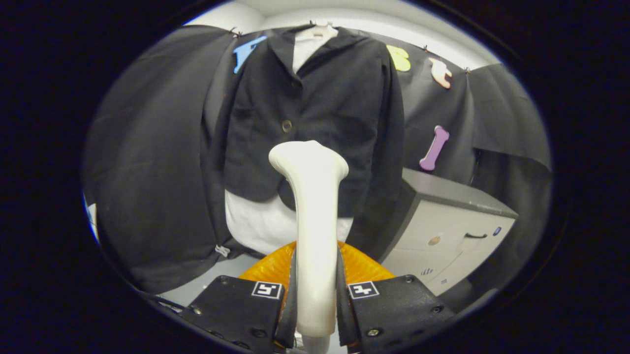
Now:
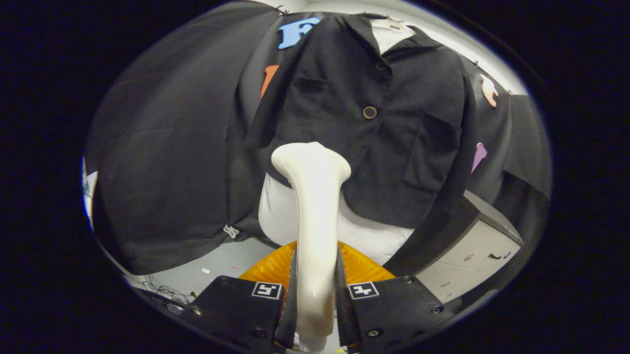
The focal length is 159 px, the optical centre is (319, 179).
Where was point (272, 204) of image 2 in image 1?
[233, 213]
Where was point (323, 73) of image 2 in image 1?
[251, 100]
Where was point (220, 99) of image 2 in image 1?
[189, 128]
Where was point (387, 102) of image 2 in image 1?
[299, 113]
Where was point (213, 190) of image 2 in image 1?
[198, 212]
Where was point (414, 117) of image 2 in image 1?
[324, 120]
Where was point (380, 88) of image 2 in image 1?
[294, 102]
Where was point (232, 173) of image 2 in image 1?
[211, 195]
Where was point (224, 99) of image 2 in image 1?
[192, 128]
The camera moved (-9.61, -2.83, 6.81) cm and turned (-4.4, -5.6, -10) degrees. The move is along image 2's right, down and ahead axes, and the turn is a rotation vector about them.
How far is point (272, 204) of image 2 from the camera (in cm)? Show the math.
Match in image 1: (233, 213)
Lens distortion: too large to triangulate
Depth ≈ 30.8 cm
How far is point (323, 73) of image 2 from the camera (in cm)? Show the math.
Match in image 1: (251, 100)
Lens distortion: too large to triangulate
Depth ≈ 22.9 cm
